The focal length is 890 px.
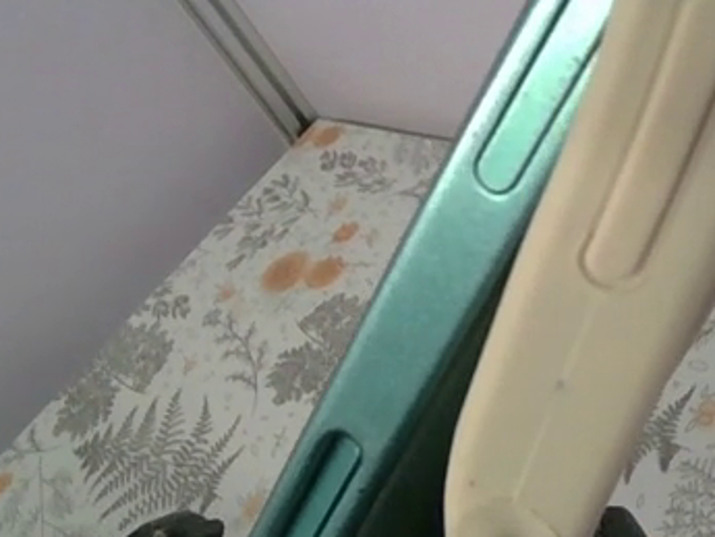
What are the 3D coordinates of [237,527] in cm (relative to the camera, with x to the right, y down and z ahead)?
(-6.6, 14.9, 53.7)

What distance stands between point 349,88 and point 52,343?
320 mm

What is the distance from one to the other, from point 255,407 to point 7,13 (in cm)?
35.3

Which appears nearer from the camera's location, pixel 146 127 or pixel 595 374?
pixel 595 374

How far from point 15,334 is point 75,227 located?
0.316ft

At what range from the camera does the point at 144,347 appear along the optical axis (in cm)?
71.7

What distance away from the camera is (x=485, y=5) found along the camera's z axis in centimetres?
53.3

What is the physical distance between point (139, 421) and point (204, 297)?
0.111 m

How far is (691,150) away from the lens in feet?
0.154

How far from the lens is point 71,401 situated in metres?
0.718

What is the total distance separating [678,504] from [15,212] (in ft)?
1.824

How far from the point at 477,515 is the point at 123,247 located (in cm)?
76.8

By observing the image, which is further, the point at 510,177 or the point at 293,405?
the point at 293,405

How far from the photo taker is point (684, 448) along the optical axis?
41.1 centimetres

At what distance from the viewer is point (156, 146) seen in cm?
79.7

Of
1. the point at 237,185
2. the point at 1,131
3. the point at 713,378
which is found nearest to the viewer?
the point at 713,378

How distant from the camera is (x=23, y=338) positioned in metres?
0.768

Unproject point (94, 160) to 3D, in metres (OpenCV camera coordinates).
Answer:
(-0.208, -0.088, 0.768)

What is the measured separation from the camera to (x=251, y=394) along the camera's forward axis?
61.2 centimetres

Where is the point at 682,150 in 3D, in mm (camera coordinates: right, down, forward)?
(18, -7, 47)

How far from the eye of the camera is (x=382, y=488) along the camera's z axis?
0.223 feet

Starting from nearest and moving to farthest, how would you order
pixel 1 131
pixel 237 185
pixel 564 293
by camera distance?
pixel 564 293 → pixel 1 131 → pixel 237 185

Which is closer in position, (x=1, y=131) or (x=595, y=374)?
(x=595, y=374)
